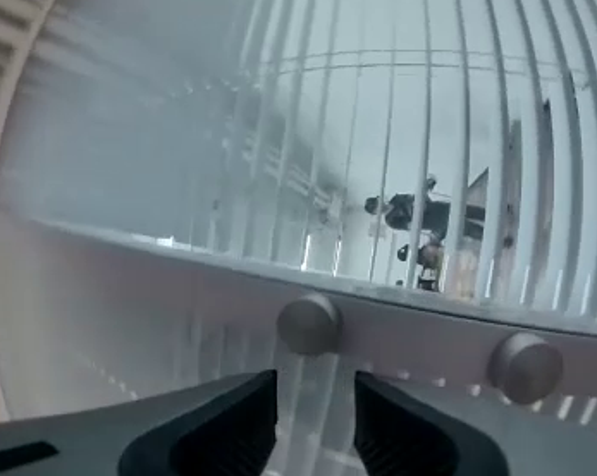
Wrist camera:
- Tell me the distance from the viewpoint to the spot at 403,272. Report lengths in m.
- ~0.133 metres
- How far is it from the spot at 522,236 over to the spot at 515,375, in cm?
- ~6.9 centimetres
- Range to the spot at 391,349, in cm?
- ~11.9 centimetres
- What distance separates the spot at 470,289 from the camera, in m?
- ~0.117 metres
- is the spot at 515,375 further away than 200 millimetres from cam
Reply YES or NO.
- NO
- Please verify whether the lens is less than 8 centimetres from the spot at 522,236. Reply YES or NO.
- NO
